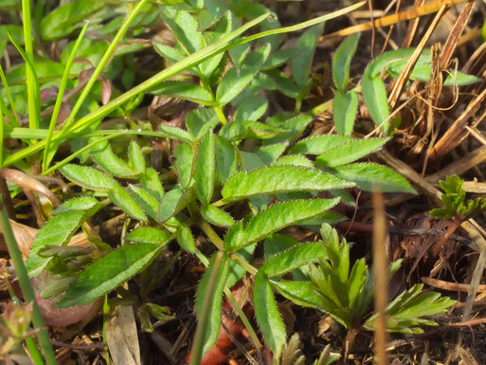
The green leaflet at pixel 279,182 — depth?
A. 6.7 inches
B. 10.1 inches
B
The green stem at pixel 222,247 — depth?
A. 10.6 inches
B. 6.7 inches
A
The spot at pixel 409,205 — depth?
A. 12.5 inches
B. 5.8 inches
A
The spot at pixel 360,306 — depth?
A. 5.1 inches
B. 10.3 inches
B
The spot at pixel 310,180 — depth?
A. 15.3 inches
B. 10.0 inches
B
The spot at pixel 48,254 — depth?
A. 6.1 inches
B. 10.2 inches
B
